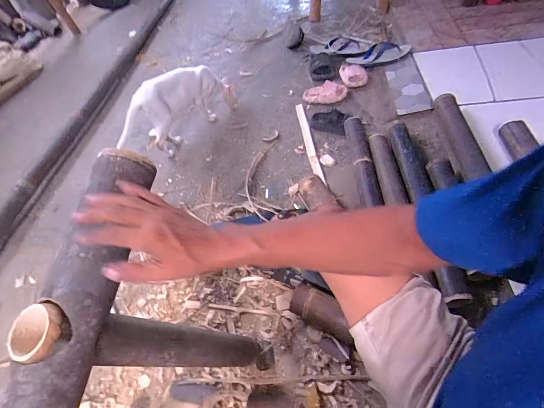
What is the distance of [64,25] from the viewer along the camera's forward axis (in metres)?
2.110

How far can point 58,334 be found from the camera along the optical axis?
334 millimetres

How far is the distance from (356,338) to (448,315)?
15.1 cm

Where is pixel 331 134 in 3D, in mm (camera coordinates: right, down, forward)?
(219, -258, 1185)

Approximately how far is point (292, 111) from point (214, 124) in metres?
0.324

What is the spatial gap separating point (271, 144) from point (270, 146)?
1.1cm

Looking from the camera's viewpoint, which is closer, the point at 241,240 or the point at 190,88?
the point at 241,240

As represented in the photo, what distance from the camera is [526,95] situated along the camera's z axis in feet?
3.462

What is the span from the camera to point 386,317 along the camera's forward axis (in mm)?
512

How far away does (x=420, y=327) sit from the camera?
48.5 centimetres

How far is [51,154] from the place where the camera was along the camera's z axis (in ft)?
4.291

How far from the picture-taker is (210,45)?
5.857ft

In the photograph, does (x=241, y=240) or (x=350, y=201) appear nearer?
(x=241, y=240)

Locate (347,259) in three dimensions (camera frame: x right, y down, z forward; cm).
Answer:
(9.1, 6.7, 39.0)

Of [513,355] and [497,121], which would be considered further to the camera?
[497,121]

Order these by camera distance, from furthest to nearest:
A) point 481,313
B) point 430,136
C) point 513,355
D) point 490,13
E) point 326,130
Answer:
1. point 490,13
2. point 326,130
3. point 430,136
4. point 481,313
5. point 513,355

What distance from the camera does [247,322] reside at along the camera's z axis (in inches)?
31.19

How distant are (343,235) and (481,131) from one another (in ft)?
3.101

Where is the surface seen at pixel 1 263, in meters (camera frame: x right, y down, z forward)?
(-0.866, 0.190, 1.033)

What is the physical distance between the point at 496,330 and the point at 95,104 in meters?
1.654

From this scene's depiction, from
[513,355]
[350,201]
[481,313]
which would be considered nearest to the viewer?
[513,355]

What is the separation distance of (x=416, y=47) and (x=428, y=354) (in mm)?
1319

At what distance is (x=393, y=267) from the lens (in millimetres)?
389
